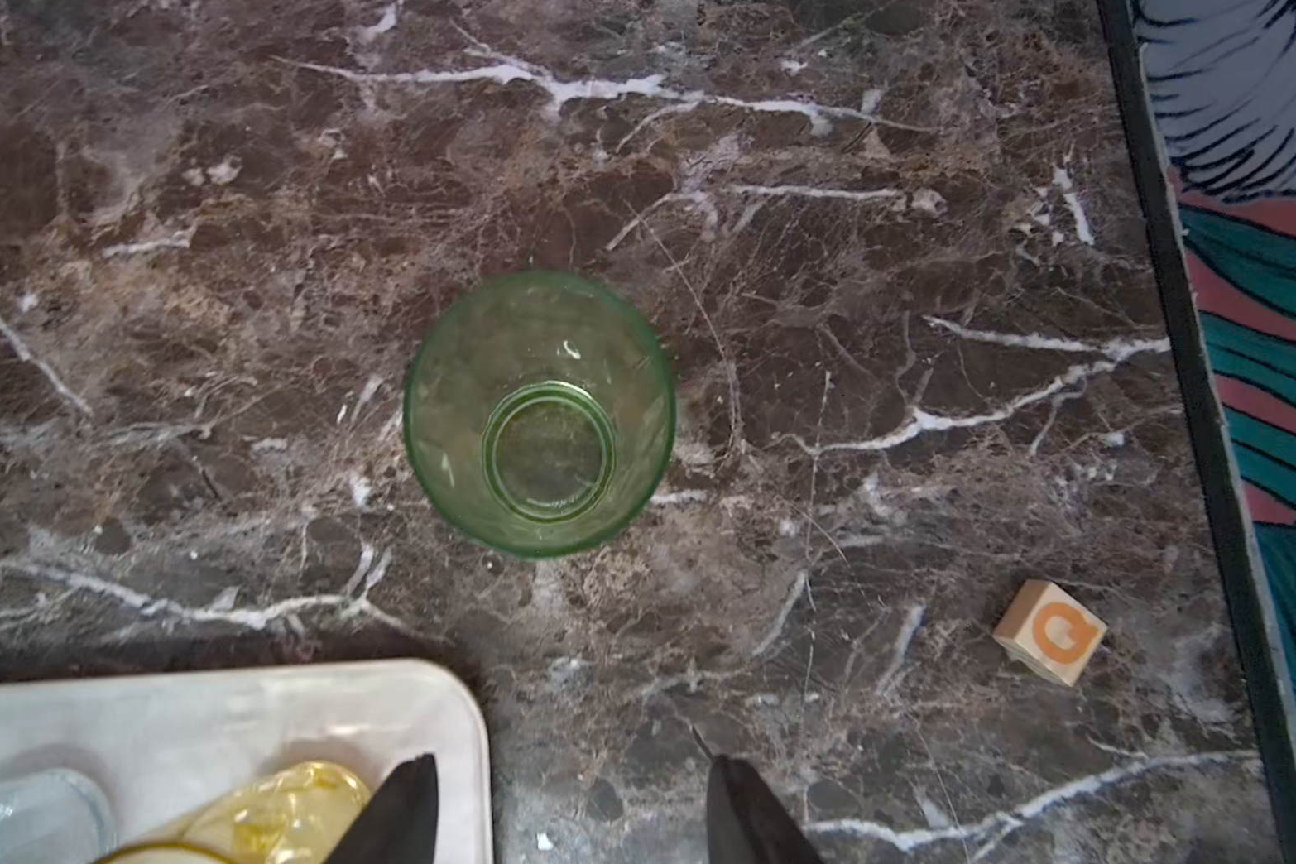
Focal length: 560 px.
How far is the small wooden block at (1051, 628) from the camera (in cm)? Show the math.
Physical span ≈ 3.3 cm
Edges: (1028, 665), (1072, 598)
Span in the image = √((1072 - 1028)² + (665 - 598)²) = 80 px
Depth = focal length · physical span / span in the image = 560 · 3.3 / 80 = 23.1 cm
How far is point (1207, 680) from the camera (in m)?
0.249
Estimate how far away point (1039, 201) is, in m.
0.274
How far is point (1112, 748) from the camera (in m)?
0.246
